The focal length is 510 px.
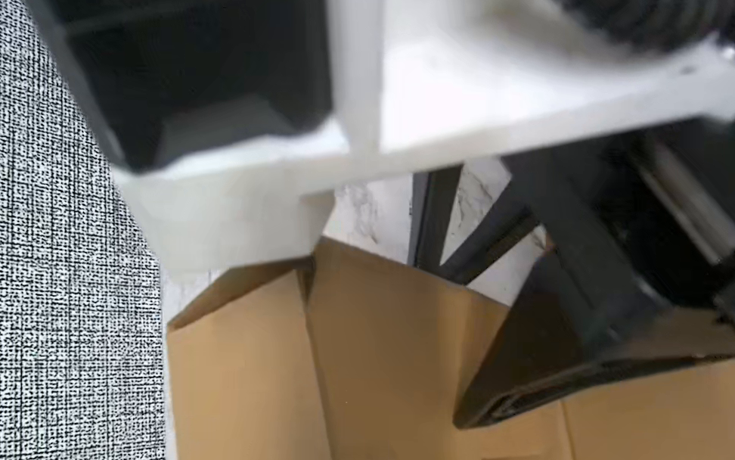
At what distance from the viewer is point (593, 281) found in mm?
87

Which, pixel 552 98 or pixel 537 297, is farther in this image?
pixel 537 297

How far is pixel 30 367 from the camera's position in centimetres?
39.5

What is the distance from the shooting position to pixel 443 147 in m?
0.069

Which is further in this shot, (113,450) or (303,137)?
(113,450)

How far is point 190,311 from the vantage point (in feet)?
0.398

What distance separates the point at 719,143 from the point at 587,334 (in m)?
0.032

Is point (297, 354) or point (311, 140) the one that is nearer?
point (311, 140)

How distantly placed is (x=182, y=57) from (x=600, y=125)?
5.3 cm

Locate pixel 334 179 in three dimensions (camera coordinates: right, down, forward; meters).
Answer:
(-0.005, -0.006, 0.069)

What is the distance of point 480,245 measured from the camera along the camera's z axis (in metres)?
0.169

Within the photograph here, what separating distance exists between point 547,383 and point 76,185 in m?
0.479

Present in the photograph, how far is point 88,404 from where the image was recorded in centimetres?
41.5

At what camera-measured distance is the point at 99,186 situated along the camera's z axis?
48.4 centimetres

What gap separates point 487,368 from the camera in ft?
0.414

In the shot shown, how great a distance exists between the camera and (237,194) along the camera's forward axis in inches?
2.65

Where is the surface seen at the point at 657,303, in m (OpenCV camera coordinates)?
(0.044, 0.011, 0.080)

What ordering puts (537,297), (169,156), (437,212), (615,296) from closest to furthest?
(169,156) < (615,296) < (537,297) < (437,212)

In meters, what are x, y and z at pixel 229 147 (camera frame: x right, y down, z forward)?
(-0.017, -0.009, 0.064)

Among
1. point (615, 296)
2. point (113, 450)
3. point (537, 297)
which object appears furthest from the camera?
point (113, 450)

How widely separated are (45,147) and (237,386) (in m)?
0.449

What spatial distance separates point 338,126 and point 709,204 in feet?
0.187
